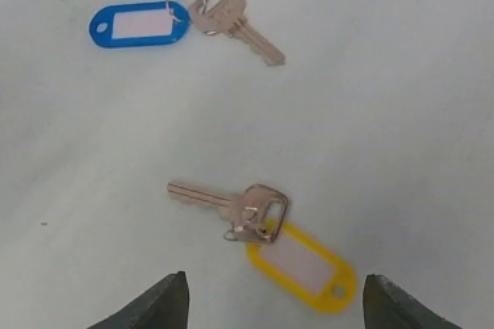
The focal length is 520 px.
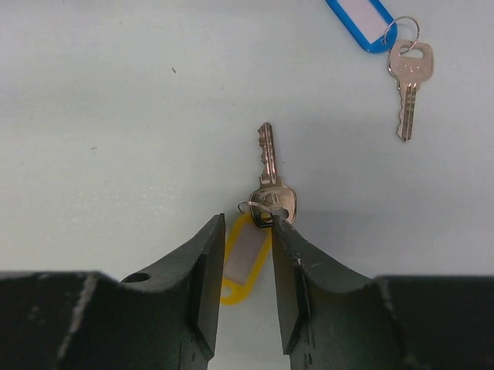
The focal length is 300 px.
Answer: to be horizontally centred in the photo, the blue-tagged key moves left.
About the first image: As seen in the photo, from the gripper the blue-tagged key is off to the left.
